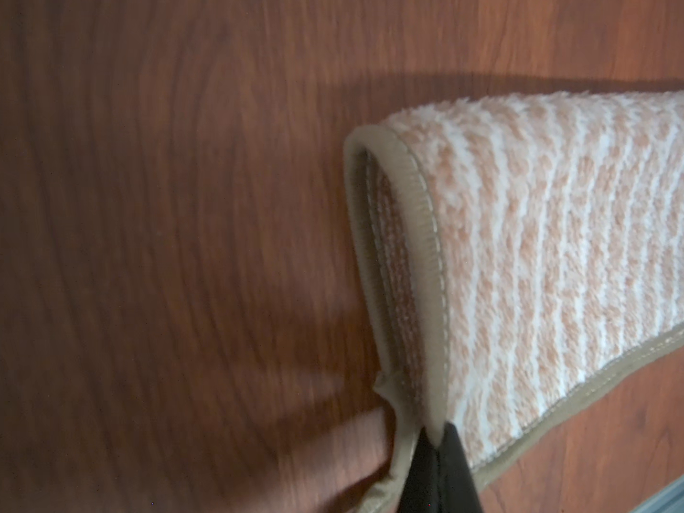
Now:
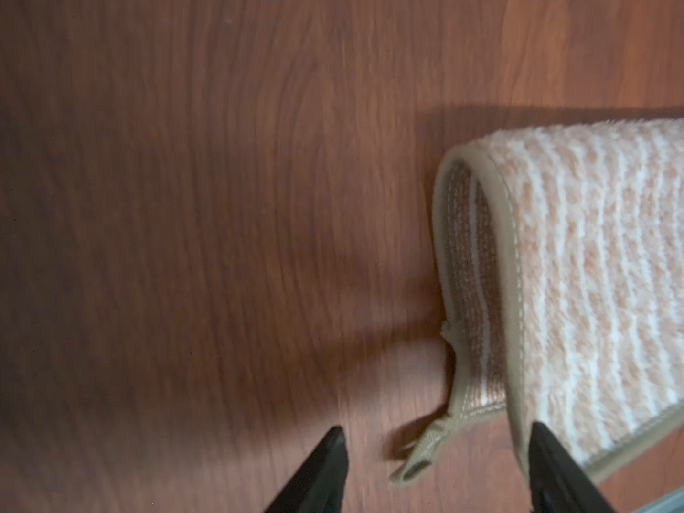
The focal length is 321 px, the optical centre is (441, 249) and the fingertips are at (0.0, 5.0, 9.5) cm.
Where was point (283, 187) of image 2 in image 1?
[186, 199]
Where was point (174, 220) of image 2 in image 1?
[14, 252]
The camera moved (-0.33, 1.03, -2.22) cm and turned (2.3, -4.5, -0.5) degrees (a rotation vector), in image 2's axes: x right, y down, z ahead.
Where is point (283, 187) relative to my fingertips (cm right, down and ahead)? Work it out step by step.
In image 1: (186, 199)
Lens distortion: small
With the camera's turn undone = (186, 199) rotated by (-2.3, 4.5, 0.5) degrees = (226, 213)
Disparity in x = 226 − 283 = -57 px
Pixels from centre = 226 − 441 = -215 px
Depth = (focal length × move right − pixels from centre × move ahead) ÷ disparity = (321 × (-0.33) − (-215) × (-2.22)) ÷ (-57) = (-105.93 − 477.3) ÷ (-57) = -583.23 ÷ (-57) = 10.2 cm
Right of the camera = (x − centre x) × depth ÷ focal length = (283 − 441) × 10.2 ÷ 321 = -5.0 cm
Down from the camera = (y − centre y) × depth ÷ focal length = (187 − 249) × 10.2 ÷ 321 = -2.0 cm
Offset = (right, down, depth) − fingertips = (-5.0, -2.0, 10.2) − (0.0, 5.0, 9.5) = (-5.0, -7.0, 0.7) cm
Would the fingertips close on that exact spot? no
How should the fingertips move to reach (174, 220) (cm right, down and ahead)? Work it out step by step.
In image 1: (14, 252)
Lens distortion: small
With the camera's turn undone = (14, 252) rotated by (-2.3, 4.5, 0.5) degrees = (77, 261)
Disparity in x = 77 − 174 = -97 px
Pixels from centre = 77 − 441 = -364 px
Depth = (focal length × move right − pixels from centre × move ahead) ÷ disparity = (321 × (-0.33) − (-364) × (-2.22)) ÷ (-97) = (-105.93 − 808.08) ÷ (-97) = -914.01 ÷ (-97) = 9.4 cm
Right of the camera = (x − centre x) × depth ÷ focal length = (174 − 441) × 9.4 ÷ 321 = -7.8 cm
Down from the camera = (y − centre y) × depth ÷ focal length = (220 − 249) × 9.4 ÷ 321 = -0.8 cm
Offset = (right, down, depth) − fingertips = (-7.8, -0.8, 9.4) − (0.0, 5.0, 9.5) = (-7.8, -5.8, -0.1) cm
Would the fingertips close on that exact spot? no
